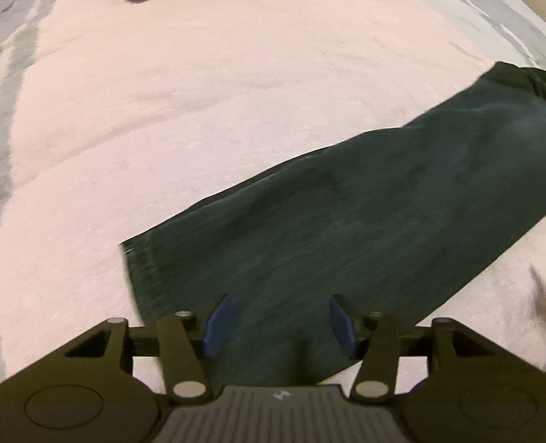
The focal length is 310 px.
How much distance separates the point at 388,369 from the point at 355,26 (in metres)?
0.568

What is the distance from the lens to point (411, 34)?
0.472 metres

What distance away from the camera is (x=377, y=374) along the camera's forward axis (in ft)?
0.219

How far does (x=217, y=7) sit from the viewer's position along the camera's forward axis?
46.9cm

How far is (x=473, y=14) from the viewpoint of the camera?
1.919 ft

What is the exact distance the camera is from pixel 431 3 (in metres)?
0.566

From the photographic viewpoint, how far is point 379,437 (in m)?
0.047

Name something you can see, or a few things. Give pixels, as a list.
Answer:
- dark denim pants [373, 228]
- pink bed cover [205, 107]

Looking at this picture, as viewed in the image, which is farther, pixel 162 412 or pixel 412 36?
pixel 412 36

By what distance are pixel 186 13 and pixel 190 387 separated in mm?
594

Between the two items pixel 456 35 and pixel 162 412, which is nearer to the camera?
pixel 162 412

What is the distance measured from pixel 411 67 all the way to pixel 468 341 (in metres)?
0.476

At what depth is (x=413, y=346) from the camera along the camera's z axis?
8.4 centimetres

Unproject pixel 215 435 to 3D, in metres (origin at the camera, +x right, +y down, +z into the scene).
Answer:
(-0.012, 0.041, 0.049)

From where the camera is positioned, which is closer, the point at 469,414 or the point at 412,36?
the point at 469,414

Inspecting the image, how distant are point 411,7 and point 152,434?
79.5 centimetres

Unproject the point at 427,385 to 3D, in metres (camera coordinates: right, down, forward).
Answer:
(0.036, 0.038, 0.058)

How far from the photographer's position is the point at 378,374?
0.067 m
